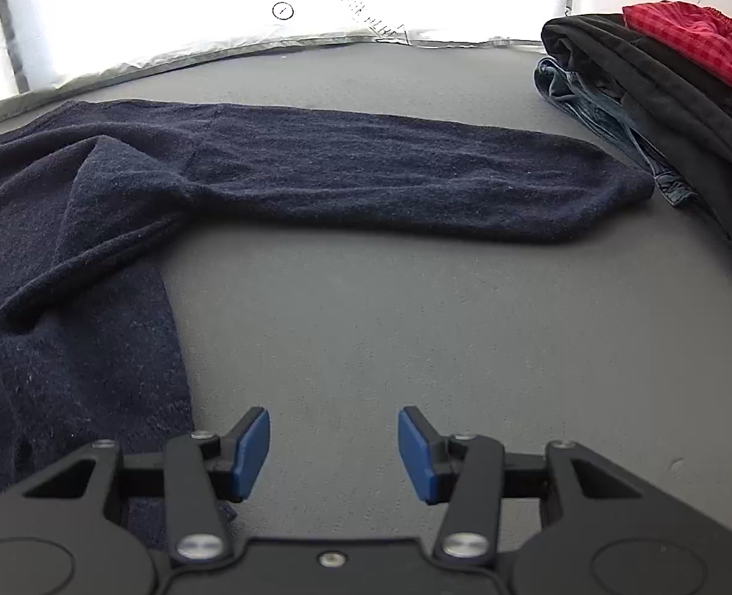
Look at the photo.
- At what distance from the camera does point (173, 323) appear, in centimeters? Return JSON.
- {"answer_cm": 22.2}
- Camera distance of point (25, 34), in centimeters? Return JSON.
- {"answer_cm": 35.9}
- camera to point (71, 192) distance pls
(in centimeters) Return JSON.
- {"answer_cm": 25.7}
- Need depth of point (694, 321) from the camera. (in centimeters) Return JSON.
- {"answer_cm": 27.8}
